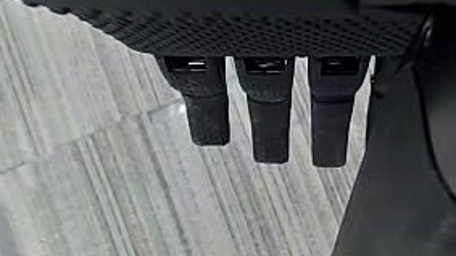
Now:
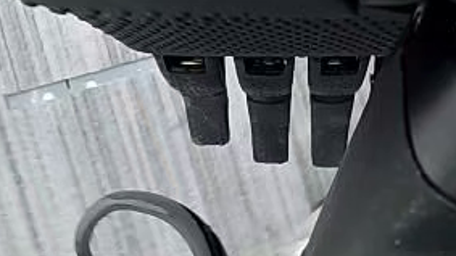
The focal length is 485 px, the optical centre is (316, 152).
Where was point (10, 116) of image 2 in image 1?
[153, 129]
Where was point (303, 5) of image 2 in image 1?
on the gripper
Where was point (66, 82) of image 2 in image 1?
hidden
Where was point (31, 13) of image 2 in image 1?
hidden
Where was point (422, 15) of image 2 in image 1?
on the gripper
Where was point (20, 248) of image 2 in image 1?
[168, 244]
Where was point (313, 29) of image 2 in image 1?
on the gripper
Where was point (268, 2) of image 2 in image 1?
on the gripper
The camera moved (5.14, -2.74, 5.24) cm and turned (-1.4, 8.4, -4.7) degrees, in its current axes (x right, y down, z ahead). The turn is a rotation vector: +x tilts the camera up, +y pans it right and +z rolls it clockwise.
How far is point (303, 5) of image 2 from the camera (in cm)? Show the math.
Match in image 1: it moves with the camera, so can't triangulate
Depth by eye ≈ 6.3 cm
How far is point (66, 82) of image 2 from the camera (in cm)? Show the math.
Match in image 1: hidden, so can't triangulate
Depth by eye ≈ 62.3 cm
